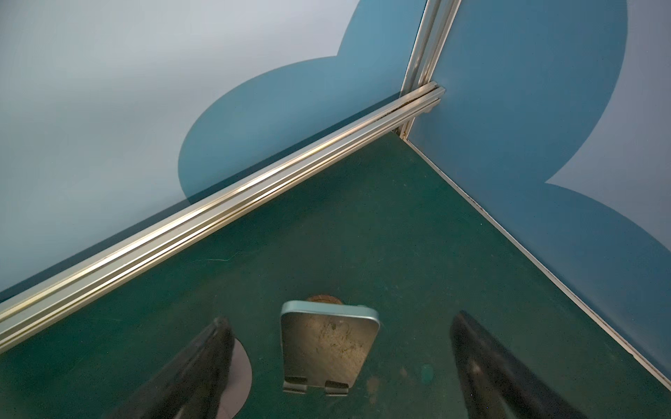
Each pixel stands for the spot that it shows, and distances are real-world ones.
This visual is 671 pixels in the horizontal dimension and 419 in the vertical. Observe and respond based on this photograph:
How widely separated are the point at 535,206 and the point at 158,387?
466mm

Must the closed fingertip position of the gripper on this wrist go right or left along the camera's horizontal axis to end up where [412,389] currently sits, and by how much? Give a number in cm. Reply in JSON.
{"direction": "right", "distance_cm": 9.1}

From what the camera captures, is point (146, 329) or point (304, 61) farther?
point (146, 329)

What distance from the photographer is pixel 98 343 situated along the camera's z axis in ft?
0.95

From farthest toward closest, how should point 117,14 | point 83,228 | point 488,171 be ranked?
point 488,171 > point 83,228 > point 117,14

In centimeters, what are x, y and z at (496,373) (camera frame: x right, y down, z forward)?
(4.7, 5.0, 6.9)

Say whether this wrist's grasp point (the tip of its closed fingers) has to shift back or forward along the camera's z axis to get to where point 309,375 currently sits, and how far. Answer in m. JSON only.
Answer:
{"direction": "forward", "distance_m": 0.134}

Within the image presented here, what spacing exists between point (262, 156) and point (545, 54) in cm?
37.1

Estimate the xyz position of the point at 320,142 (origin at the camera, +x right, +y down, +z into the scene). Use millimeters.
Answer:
(-25, -72, 351)

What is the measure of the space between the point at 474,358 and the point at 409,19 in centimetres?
36.0

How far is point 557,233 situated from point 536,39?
0.26 meters

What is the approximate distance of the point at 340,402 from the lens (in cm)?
27.1

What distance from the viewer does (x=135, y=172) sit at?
0.807 ft

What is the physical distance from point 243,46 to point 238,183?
0.15 meters

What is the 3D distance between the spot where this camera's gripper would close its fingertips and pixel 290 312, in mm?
76

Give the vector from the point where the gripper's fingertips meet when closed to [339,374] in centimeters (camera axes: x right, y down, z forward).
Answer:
(0.3, 11.1, 13.0)

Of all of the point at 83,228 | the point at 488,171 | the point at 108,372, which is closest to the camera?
the point at 83,228

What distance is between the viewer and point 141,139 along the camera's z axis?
0.747ft

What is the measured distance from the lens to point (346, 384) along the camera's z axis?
237mm

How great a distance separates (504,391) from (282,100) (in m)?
0.30

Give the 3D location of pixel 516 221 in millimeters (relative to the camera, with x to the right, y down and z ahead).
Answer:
(304, 45, 398)

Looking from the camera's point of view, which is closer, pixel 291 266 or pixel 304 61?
pixel 304 61

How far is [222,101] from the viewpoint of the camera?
0.25m

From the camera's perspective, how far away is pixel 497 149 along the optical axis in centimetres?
37.2

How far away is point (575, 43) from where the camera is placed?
25.3 cm

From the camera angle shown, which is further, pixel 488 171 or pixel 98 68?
pixel 488 171

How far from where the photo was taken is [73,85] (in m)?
0.18
